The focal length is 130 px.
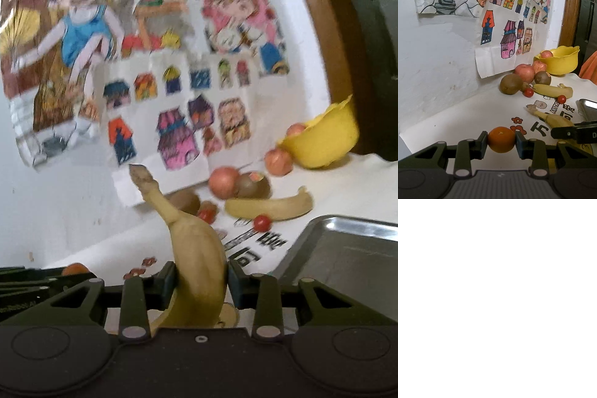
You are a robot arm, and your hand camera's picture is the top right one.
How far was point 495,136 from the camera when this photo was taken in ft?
0.448

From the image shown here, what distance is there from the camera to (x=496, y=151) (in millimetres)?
136

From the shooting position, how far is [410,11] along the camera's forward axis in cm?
11.8

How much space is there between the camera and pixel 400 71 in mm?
148

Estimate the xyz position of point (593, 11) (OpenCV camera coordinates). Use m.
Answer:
(0.673, -0.637, 0.596)

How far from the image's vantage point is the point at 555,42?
2.179 ft

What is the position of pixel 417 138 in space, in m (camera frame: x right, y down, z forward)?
(-0.123, 0.059, 0.170)

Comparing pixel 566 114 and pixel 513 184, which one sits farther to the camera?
pixel 566 114

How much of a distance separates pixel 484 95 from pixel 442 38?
16.7 cm

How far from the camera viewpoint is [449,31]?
191mm

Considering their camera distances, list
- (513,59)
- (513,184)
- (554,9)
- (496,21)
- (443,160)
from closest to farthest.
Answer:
1. (513,184)
2. (443,160)
3. (496,21)
4. (513,59)
5. (554,9)

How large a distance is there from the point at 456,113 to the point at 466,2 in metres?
0.207

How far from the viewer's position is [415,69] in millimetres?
168

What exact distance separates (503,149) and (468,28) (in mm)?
214

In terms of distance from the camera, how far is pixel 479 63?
277 mm

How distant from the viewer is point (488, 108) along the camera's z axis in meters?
0.269

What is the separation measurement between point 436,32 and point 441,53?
0.038 meters

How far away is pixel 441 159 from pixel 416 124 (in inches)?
6.14

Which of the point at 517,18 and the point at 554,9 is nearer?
the point at 517,18

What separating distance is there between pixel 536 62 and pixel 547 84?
16.6 cm

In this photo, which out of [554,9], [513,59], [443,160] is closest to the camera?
[443,160]

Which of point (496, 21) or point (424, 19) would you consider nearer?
point (424, 19)

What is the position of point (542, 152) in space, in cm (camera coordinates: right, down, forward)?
(2.9, 3.5, 7.8)
